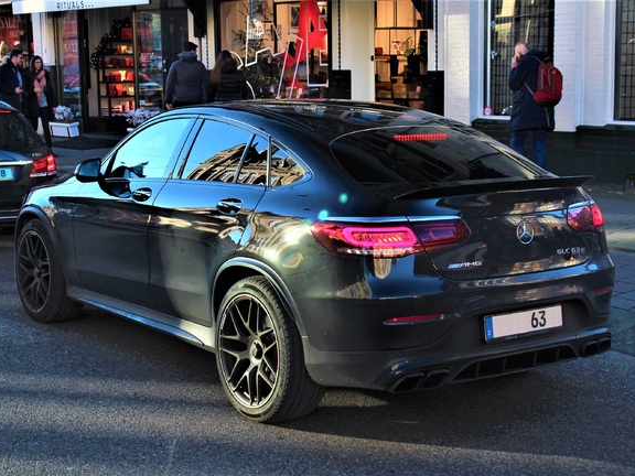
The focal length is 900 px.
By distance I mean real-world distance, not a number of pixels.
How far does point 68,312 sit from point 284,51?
1048cm

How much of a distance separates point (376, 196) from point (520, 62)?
765cm

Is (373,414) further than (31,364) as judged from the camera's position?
No

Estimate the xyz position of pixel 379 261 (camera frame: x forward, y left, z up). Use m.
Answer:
(4.11, -0.29, -0.11)

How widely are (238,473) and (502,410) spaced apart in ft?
5.23

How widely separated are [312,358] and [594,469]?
4.56ft

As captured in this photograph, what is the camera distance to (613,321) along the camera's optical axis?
6.50 meters

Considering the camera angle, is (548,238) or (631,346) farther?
(631,346)

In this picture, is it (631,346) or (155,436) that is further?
(631,346)

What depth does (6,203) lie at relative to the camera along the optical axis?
31.3 feet

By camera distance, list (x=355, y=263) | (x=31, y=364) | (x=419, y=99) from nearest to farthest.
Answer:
(x=355, y=263), (x=31, y=364), (x=419, y=99)

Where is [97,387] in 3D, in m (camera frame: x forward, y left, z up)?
(5.25, 1.29, -0.88)

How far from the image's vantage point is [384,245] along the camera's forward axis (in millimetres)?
4113

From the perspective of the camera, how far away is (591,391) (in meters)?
5.19

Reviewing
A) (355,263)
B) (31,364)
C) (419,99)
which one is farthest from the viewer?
(419,99)

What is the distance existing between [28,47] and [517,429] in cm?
2117

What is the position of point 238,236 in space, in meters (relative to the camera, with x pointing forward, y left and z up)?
(4.72, 0.42, 0.01)

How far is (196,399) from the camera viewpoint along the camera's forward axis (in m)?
5.05

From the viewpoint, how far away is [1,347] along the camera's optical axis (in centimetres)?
604

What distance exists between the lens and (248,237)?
466 cm

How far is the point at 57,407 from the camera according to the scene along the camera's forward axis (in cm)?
492

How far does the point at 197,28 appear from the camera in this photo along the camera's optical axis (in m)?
17.4

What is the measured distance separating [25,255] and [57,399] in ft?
6.81
